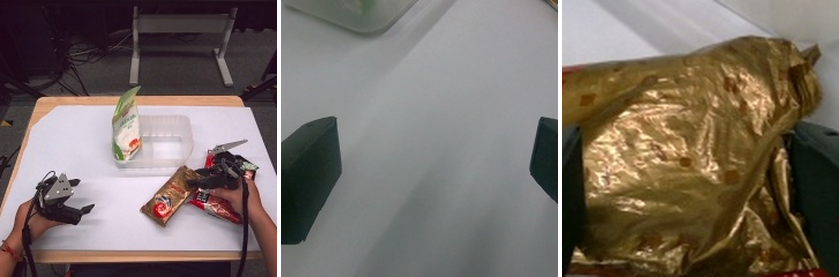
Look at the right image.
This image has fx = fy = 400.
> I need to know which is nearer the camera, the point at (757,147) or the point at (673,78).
That would be the point at (757,147).
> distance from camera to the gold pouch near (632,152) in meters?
That's 0.102 m.
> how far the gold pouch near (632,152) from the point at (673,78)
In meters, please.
roughly 0.028 m
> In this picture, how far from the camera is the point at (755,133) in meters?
Its depth is about 0.098 m.
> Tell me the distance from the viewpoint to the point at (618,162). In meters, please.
It's 0.095 m away.
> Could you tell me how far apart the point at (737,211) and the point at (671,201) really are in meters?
That's roughly 0.017 m.
